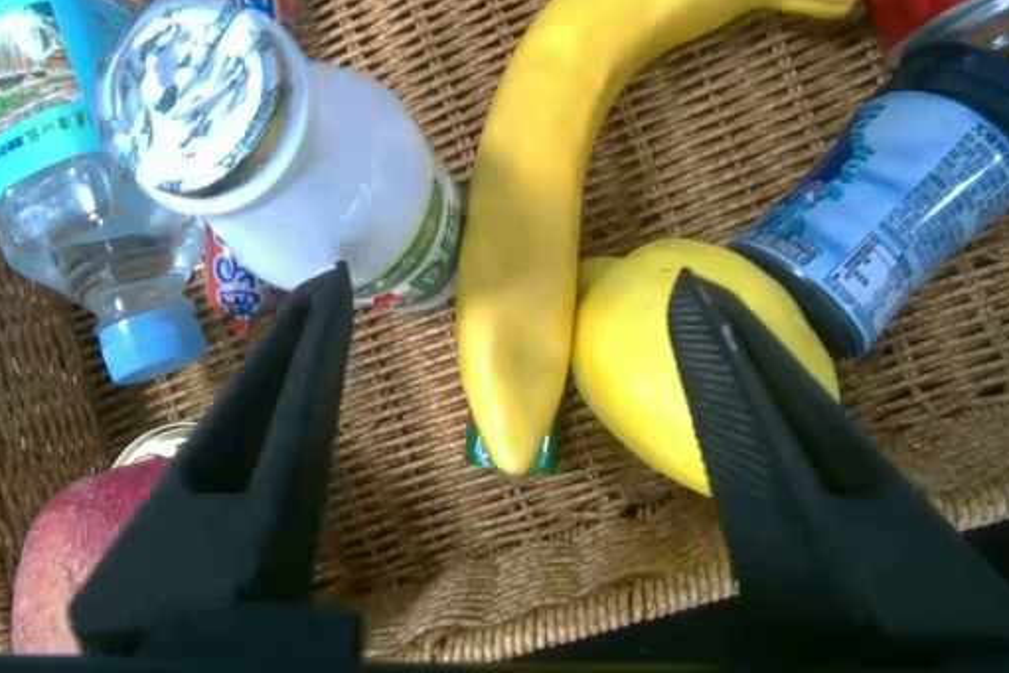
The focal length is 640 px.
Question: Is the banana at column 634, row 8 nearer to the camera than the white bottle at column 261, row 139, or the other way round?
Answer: white bottle

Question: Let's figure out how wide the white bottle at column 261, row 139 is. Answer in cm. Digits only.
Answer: 4

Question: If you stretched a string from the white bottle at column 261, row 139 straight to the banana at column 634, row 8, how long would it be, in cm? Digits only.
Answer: 14

